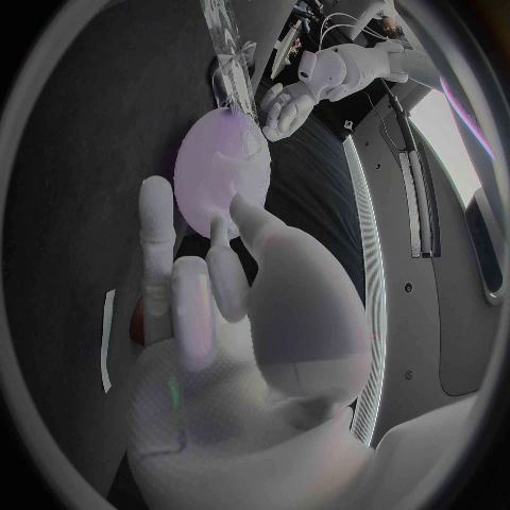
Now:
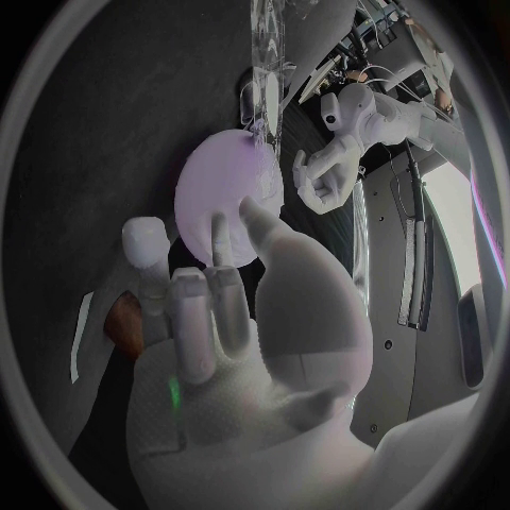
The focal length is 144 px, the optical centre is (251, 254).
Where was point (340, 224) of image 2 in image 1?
[338, 184]
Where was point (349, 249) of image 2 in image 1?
[352, 205]
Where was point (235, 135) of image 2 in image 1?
[215, 113]
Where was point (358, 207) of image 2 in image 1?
[352, 161]
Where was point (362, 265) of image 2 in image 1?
[368, 216]
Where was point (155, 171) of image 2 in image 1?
[153, 165]
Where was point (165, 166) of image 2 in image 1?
[161, 160]
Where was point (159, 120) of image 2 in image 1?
[151, 119]
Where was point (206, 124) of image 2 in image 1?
[189, 116]
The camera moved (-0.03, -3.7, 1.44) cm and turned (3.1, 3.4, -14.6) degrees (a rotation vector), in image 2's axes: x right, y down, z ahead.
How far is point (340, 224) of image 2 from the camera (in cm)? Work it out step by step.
In image 1: (338, 184)
Lens distortion: too large to triangulate
Depth by eye: about 160.4 cm
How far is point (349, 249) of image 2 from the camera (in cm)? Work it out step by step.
In image 1: (352, 205)
Lens distortion: too large to triangulate
Depth by eye: about 160.9 cm
